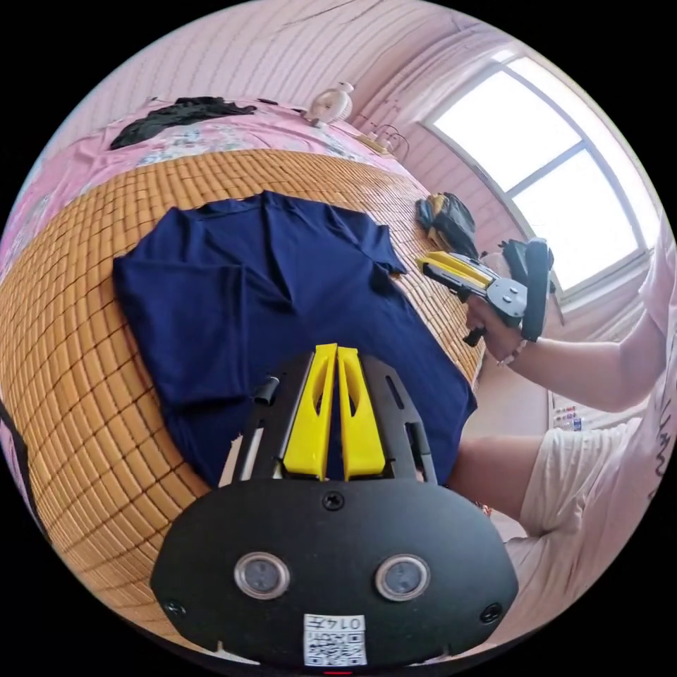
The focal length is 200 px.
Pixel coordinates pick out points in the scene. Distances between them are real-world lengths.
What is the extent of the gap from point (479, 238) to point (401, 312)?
2.031m

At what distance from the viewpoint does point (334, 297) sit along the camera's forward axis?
35.0cm

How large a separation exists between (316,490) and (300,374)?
56mm

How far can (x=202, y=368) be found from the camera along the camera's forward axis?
21.0 centimetres

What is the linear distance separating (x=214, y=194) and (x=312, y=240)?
25.4 centimetres

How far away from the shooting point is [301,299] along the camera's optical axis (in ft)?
1.047

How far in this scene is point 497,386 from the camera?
1.633m

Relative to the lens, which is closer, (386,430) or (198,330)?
(386,430)

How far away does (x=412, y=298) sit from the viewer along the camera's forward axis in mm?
498

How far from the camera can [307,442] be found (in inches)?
2.64

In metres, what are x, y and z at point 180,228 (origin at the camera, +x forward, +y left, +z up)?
(0.243, 0.278, 0.201)

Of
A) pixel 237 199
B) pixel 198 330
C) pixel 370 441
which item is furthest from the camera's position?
pixel 237 199

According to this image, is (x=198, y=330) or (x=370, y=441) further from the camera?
(x=198, y=330)

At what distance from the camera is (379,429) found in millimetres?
73

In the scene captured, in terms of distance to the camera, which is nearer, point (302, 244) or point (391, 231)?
point (302, 244)

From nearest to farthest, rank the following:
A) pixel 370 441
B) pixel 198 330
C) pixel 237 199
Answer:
pixel 370 441 < pixel 198 330 < pixel 237 199

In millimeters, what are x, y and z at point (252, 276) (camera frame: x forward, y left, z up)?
(283, 137, 106)

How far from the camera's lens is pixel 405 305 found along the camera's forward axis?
0.462 metres

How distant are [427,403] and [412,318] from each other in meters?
0.198

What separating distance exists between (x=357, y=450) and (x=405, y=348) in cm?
35.4

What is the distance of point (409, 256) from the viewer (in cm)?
57.6

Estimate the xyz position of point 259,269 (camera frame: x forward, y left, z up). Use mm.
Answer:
(301, 135, 126)

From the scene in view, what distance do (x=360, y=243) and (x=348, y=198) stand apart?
0.230 meters
